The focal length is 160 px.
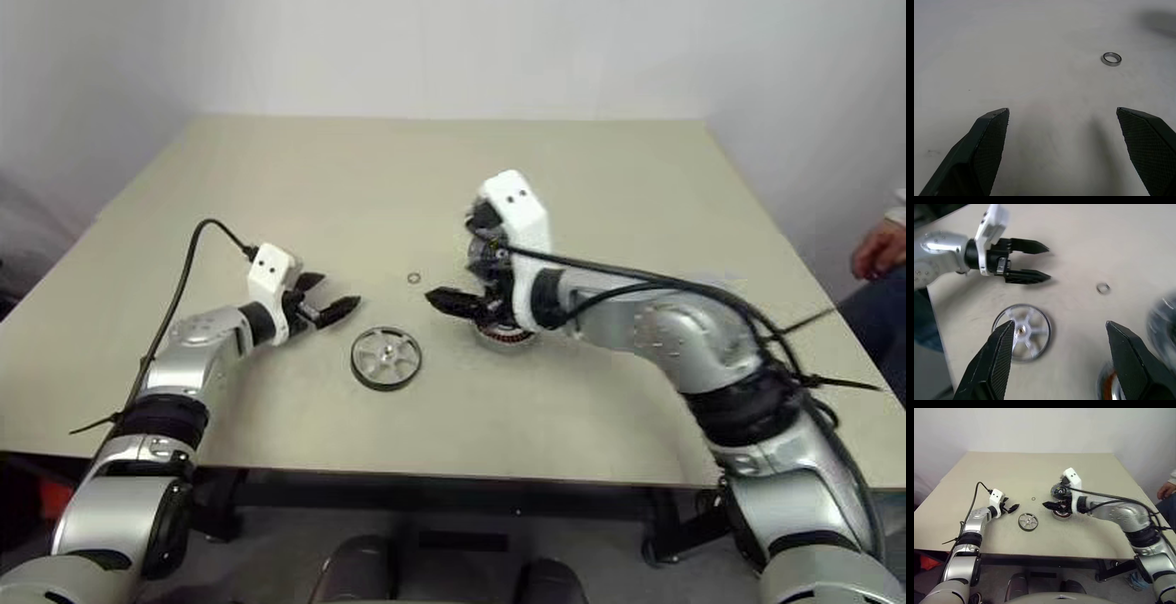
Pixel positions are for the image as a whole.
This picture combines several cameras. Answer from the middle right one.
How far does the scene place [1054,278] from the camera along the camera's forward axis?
279 millimetres

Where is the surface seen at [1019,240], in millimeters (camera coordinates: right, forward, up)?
(-40, 279, 108)

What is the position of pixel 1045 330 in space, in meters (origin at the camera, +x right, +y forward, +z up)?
(0.004, 0.226, -0.040)

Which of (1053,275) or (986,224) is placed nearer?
(986,224)

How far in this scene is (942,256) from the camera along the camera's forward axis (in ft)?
0.781

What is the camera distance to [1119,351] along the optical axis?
85 mm

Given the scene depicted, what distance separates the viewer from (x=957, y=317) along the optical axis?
28.3cm

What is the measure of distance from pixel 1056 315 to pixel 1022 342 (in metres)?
0.063

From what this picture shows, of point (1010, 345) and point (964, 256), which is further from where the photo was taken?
point (964, 256)

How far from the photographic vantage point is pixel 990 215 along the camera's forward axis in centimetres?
20.2

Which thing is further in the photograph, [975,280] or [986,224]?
[975,280]

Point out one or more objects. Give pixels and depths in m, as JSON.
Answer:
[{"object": "spoked rotor", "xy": [1021, 333], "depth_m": 0.225}]

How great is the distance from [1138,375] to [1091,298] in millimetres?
185

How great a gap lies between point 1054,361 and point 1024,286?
0.450 feet

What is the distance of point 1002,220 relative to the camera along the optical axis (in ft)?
0.692

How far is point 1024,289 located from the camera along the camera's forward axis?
11.02 inches

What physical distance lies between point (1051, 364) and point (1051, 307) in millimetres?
84

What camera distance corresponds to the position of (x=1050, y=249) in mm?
314
